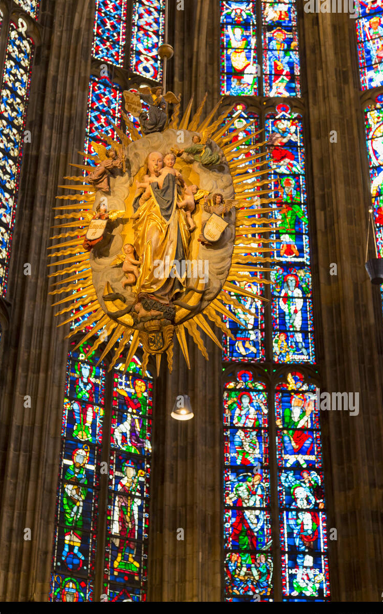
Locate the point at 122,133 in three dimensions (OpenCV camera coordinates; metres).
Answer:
(-0.65, -1.64, 11.37)

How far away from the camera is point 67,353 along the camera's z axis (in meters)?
14.9

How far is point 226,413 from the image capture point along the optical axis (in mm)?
15873

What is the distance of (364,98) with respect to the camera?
1788cm

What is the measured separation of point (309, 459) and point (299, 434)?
37 cm

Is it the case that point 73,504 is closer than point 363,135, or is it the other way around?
point 73,504

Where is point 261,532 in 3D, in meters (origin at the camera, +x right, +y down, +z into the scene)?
(0.88, 2.83, 15.18)

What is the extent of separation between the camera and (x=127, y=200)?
10938mm

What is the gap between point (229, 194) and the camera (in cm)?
1100

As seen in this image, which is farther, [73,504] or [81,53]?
[81,53]

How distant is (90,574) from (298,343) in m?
4.45

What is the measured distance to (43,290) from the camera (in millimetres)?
14866

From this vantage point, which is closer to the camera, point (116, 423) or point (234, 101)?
point (116, 423)

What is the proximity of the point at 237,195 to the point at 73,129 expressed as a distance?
549cm

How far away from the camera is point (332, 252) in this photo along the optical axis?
659 inches

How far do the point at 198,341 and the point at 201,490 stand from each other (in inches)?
176

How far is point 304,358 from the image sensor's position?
53.9ft

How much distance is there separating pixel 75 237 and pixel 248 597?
192 inches

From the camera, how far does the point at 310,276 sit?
55.6 ft

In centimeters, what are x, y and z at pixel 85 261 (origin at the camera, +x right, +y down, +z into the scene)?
(-98, -42, 1111)

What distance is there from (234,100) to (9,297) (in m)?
5.37
